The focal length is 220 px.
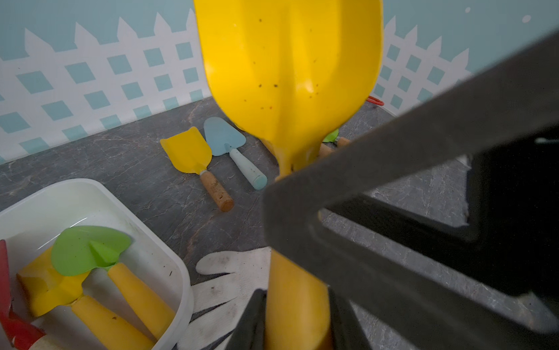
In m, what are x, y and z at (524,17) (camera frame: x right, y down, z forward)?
(0.415, -0.248, 0.348)

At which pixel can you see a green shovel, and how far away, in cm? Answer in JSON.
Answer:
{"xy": [89, 250], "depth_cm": 28.8}

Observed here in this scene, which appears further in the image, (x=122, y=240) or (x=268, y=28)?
(x=122, y=240)

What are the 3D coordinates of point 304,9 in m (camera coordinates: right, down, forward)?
(0.010, -0.058, 0.084)

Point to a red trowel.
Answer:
(4, 295)

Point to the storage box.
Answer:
(144, 248)

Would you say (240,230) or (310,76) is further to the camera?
(240,230)

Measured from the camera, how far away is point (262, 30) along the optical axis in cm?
8.7

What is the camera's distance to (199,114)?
51.0 cm

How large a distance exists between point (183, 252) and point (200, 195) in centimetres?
9.1

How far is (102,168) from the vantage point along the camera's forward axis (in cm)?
40.5

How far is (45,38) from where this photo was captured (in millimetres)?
374

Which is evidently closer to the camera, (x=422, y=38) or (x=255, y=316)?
(x=255, y=316)

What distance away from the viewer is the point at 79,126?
0.469 m

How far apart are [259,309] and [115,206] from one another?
0.299 m

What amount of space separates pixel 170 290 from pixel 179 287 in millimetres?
11

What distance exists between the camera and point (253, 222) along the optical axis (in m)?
0.351

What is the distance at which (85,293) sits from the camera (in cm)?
28.0

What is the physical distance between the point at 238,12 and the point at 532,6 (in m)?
0.538

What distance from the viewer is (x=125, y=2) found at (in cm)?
40.1
